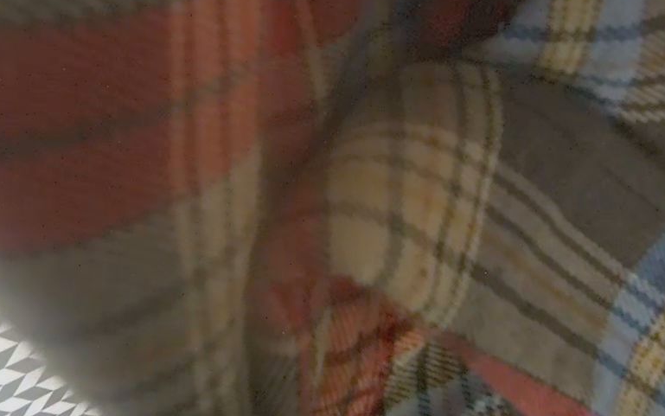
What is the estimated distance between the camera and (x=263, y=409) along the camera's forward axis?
0.281ft

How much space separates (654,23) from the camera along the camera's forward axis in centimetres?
9.3

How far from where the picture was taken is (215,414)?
81mm

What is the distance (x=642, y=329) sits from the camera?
111mm

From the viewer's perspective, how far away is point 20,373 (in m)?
0.480
